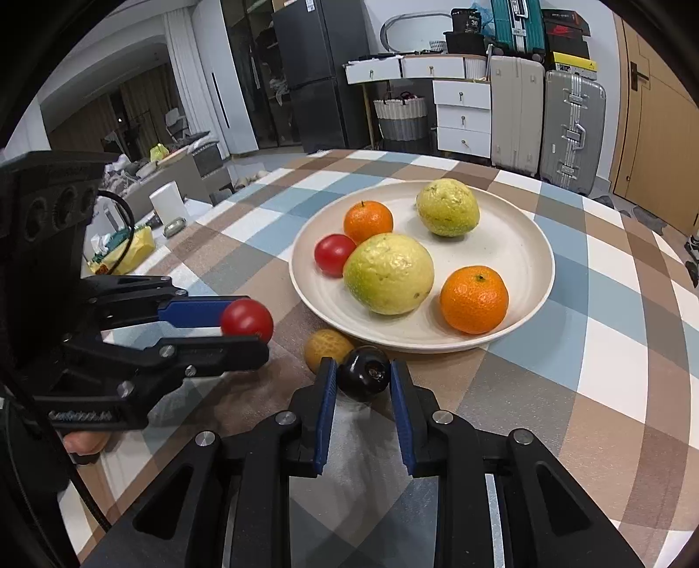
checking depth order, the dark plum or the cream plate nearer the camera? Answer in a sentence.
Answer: For the dark plum versus the cream plate, closer to the camera is the dark plum.
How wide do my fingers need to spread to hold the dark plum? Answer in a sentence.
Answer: The width across the dark plum works out to 2.4 cm.
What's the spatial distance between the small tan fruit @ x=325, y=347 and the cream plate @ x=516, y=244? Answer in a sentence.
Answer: The cream plate lies at a distance from the small tan fruit of about 17.5 cm.
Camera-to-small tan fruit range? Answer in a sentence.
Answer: Relative to the camera, the small tan fruit sits at a depth of 13.6 cm.
